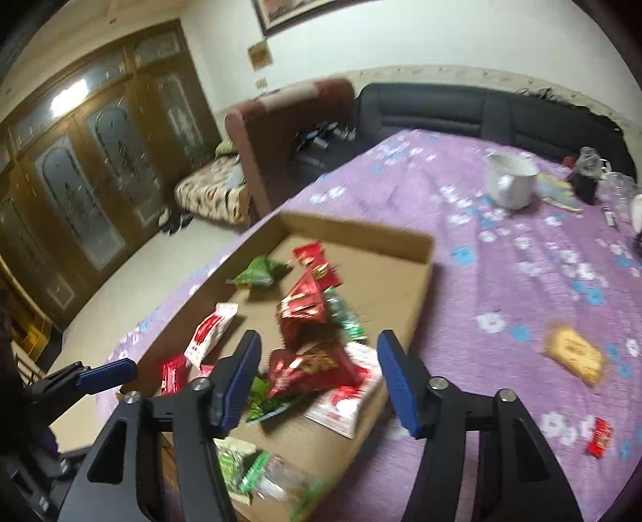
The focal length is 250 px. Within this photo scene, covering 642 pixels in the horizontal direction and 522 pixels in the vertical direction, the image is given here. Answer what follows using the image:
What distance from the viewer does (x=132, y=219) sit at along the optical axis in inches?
87.58

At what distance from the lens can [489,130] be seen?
0.906 metres

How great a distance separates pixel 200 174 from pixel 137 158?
92.7 cm

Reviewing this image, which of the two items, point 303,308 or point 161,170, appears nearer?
point 303,308

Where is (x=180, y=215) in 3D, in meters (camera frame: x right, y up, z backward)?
(-1.583, 0.622, -2.443)

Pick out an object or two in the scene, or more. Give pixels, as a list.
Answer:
- yellow biscuit packet (576, 357)
- small red candy (599, 438)

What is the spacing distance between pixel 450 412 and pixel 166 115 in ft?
10.975

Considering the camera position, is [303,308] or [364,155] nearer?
[303,308]

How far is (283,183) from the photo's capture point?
4.533 ft

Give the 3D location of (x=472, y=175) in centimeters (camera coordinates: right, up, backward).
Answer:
(27.4, 17.0, -35.8)

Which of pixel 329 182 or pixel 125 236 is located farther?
pixel 125 236

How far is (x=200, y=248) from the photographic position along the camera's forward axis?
190.7 cm

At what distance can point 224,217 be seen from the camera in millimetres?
1771

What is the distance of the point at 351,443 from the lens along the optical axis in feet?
0.466

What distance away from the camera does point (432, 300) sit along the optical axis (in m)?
0.215

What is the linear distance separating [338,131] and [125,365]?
1550mm

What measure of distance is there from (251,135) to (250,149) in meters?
0.082

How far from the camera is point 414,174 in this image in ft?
1.285
